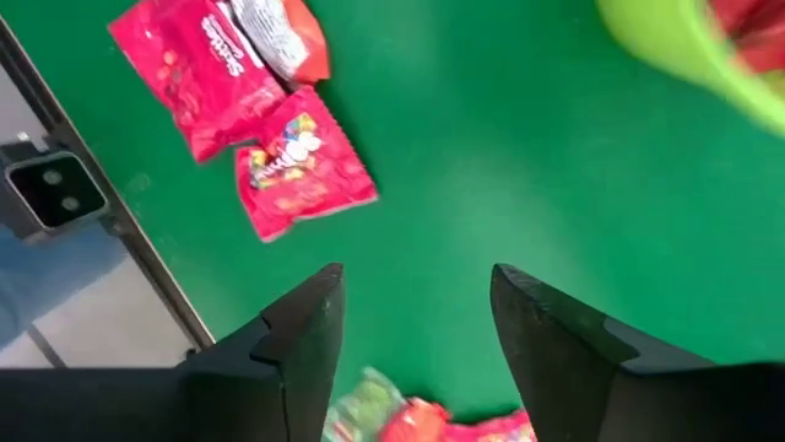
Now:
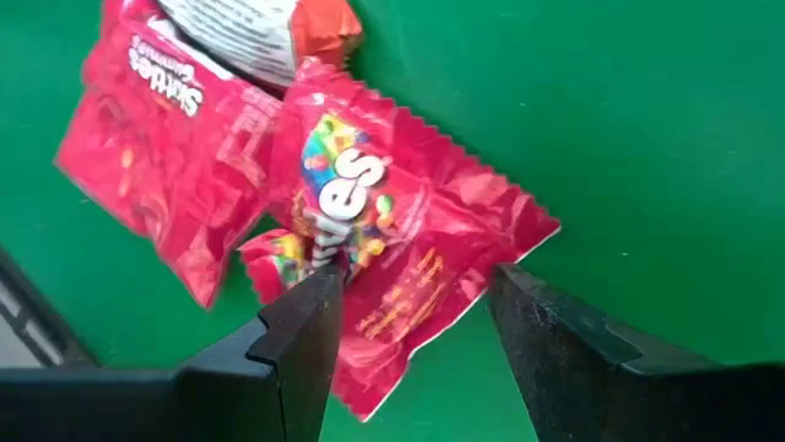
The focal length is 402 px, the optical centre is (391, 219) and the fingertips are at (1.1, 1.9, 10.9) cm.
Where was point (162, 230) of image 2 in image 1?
[189, 116]
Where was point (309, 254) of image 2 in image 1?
[268, 163]
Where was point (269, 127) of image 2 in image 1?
[274, 102]
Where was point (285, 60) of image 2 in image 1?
[289, 67]
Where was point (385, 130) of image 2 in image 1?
[326, 131]
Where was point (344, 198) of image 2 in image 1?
[298, 151]
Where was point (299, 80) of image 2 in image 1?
[298, 92]
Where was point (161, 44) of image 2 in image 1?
[227, 29]
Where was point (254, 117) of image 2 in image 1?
[267, 93]
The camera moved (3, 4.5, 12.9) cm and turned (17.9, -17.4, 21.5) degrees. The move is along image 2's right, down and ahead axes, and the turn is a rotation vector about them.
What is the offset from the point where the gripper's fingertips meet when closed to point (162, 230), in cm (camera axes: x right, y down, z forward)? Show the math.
Same point in image 1: (189, 116)
Lens distortion: small
Without the rotation = (189, 116) rotated by (-17.9, 17.4, -21.5) degrees = (326, 297)
Shift in x = 326 − 162 = 164 px
Pixels from centre = 326 − 391 = -65 px
Depth = (focal length × move right − pixels from centre × move ahead) ÷ shift = (402 × 3 − (-65) × 12.9) ÷ 164 = (1206 − (-838.5)) ÷ 164 = 2044.5 ÷ 164 = 12.5 cm
Right of the camera = (x − centre x) × depth ÷ focal length = (162 − 391) × 12.5 ÷ 402 = -7.1 cm
Down from the camera = (y − centre y) × depth ÷ focal length = (230 − 219) × 12.5 ÷ 402 = 0.3 cm
From the fingertips = (right, down, depth) − fingertips = (-7.1, 0.3, 12.5) − (1.1, 1.9, 10.9) = (-8.2, -1.6, 1.6) cm
Would closing now pinch that exact spot? no
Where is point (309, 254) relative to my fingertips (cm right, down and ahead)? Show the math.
Same point in image 1: (268, 163)
Lens distortion: small
Without the rotation = (268, 163) rotated by (-17.9, 17.4, -21.5) degrees = (403, 313)
Shift in x = 403 − 309 = 94 px
Pixels from centre = 403 − 391 = 12 px
Depth = (focal length × move right − pixels from centre × move ahead) ÷ shift = (402 × 3 − 12 × 12.9) ÷ 94 = (1206 − 154.8) ÷ 94 = 1051.2 ÷ 94 = 11.2 cm
Right of the camera = (x − centre x) × depth ÷ focal length = (309 − 391) × 11.2 ÷ 402 = -2.3 cm
Down from the camera = (y − centre y) × depth ÷ focal length = (254 − 219) × 11.2 ÷ 402 = 1.0 cm
From the fingertips = (right, down, depth) − fingertips = (-2.3, 1.0, 11.2) − (1.1, 1.9, 10.9) = (-3.4, -0.9, 0.3) cm
Would closing now pinch that exact spot? maybe
